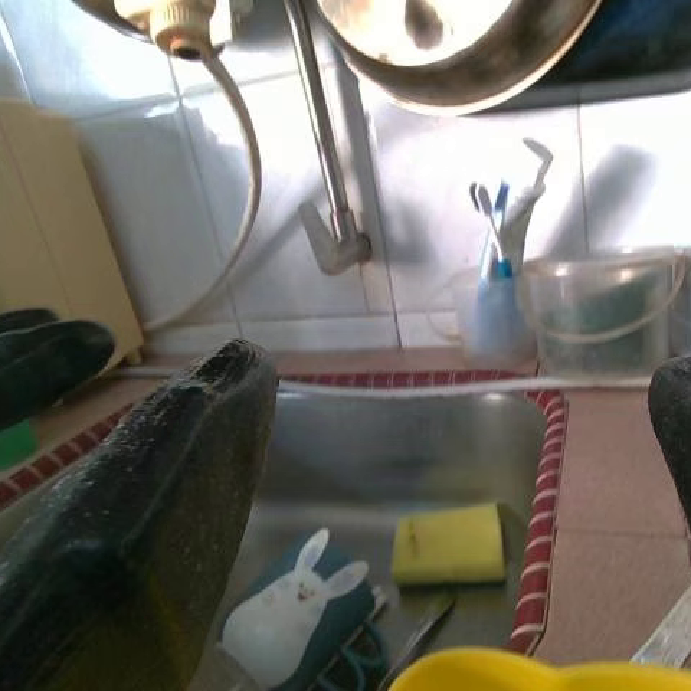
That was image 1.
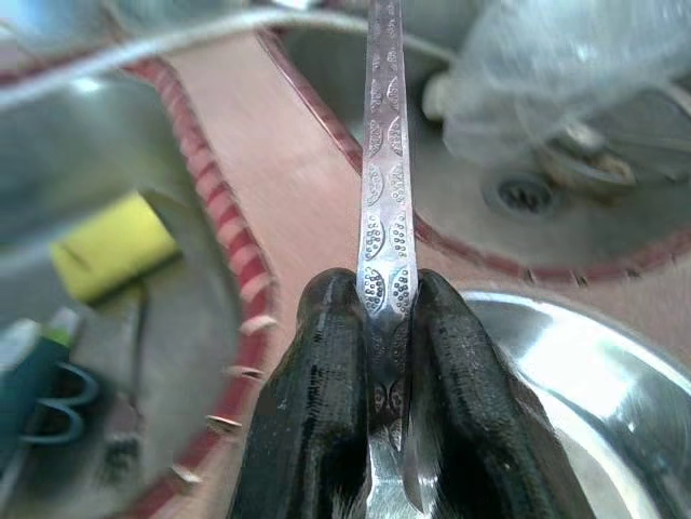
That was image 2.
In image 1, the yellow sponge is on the right.
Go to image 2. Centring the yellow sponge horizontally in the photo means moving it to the right.
